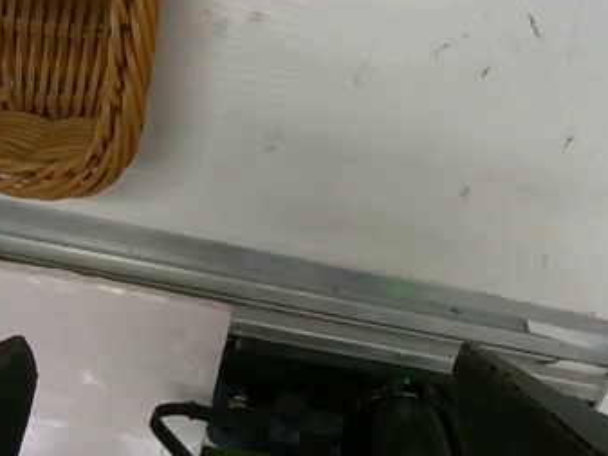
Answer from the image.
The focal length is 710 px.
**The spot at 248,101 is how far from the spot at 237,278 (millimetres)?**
92

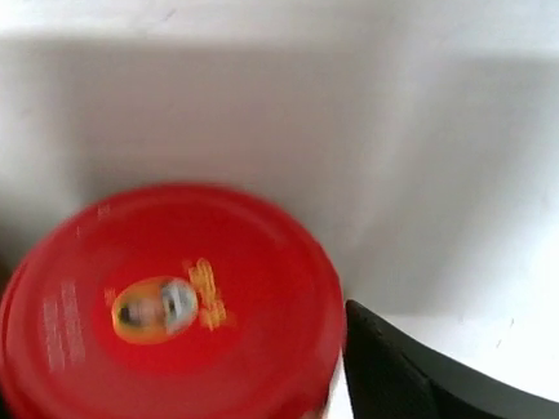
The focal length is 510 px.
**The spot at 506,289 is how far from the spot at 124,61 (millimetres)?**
112

